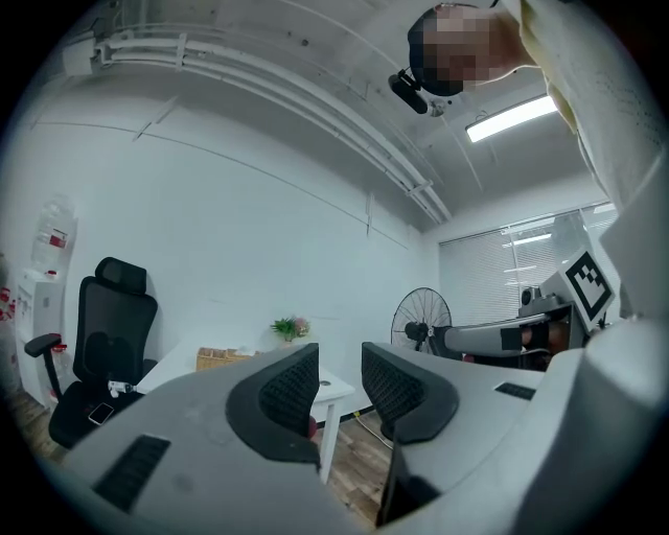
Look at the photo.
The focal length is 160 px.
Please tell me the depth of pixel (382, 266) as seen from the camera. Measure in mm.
1825
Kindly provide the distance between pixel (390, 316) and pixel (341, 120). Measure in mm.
2143
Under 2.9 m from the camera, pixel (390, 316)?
yep
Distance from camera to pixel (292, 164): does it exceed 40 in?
yep
